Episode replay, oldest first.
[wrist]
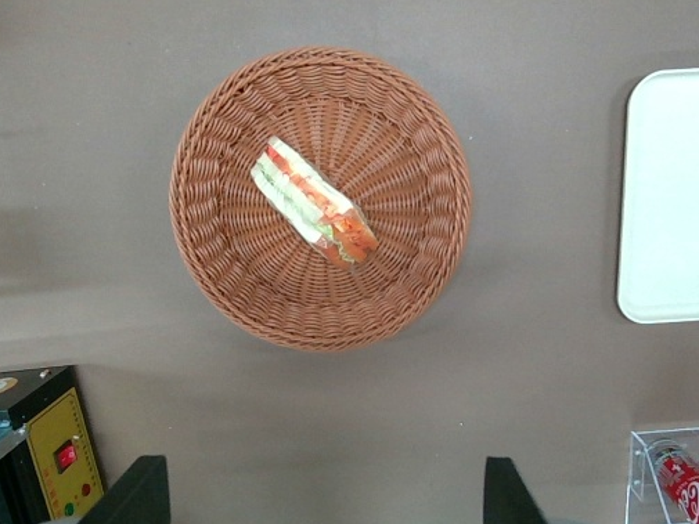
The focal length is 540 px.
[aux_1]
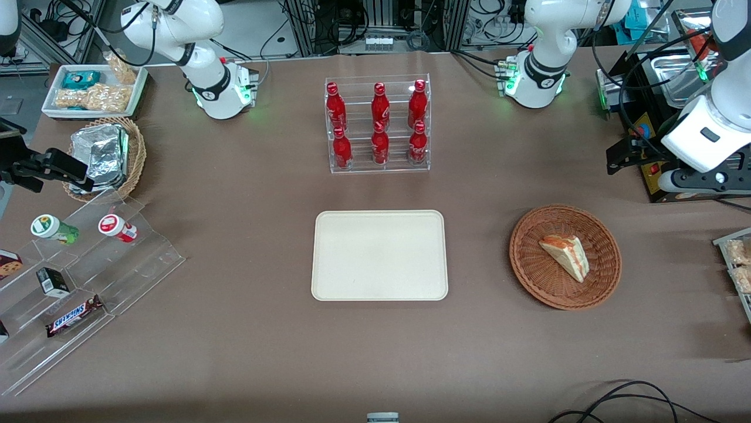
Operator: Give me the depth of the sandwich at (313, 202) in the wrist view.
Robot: 47.3 cm.
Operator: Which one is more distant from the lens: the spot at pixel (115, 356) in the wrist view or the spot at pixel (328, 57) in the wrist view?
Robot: The spot at pixel (115, 356) in the wrist view.
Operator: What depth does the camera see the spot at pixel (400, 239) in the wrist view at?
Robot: 57.2 cm.
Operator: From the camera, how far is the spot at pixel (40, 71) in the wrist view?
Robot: 56.8 cm.
